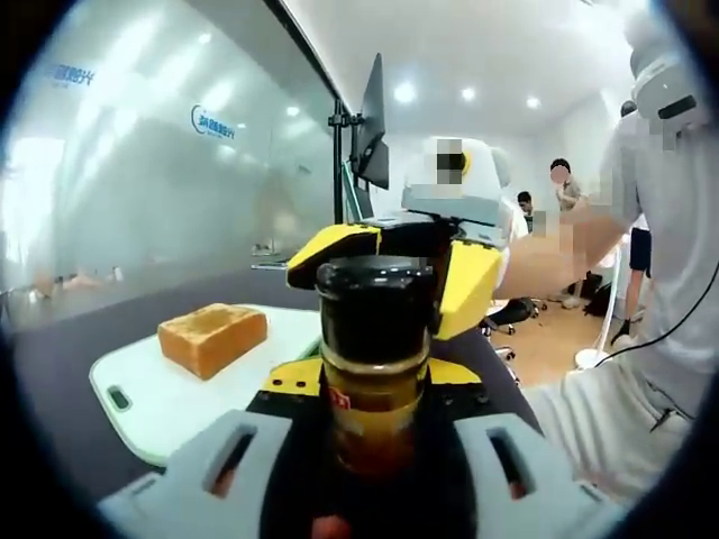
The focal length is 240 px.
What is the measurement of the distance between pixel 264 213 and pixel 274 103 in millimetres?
615

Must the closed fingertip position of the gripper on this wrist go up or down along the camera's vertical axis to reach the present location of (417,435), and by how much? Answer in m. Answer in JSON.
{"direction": "down", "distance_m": 0.020}

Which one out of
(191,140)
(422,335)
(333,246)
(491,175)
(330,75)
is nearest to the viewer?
(422,335)

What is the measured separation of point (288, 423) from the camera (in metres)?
0.057

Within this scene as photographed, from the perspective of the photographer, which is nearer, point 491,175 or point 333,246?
point 333,246

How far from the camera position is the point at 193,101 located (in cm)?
49.2

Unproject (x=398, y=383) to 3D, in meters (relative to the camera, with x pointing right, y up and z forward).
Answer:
(0.010, -0.038, 0.066)

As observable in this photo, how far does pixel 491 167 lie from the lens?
0.147 metres

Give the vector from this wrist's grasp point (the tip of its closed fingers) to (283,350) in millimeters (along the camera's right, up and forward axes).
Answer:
(-80, -40, 89)

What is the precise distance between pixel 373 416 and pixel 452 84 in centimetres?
261.9

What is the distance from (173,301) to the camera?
36.6 cm

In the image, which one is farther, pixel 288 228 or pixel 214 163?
pixel 288 228

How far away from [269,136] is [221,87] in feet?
1.365

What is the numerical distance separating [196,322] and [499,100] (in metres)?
2.937

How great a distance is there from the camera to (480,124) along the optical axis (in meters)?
2.473

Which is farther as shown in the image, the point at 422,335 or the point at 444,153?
the point at 444,153

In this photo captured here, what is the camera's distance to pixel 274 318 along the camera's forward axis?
1.001ft

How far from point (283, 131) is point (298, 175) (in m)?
0.313

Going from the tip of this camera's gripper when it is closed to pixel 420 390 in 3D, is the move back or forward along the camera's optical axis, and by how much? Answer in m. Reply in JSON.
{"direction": "back", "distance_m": 0.049}

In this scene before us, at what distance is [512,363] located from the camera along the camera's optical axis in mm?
1226

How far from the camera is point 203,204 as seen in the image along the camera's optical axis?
652mm

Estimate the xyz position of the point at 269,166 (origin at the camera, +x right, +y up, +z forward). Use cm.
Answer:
(-48.7, 46.3, 104.9)

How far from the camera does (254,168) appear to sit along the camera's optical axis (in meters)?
0.930

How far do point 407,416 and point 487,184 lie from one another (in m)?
0.150

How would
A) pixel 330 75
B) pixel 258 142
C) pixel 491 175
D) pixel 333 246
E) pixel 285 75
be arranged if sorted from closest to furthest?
pixel 333 246 < pixel 491 175 < pixel 258 142 < pixel 285 75 < pixel 330 75

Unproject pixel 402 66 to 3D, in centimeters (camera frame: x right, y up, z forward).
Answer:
(32.4, 173.3, 159.6)

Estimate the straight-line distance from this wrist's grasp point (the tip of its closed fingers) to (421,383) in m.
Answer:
0.054
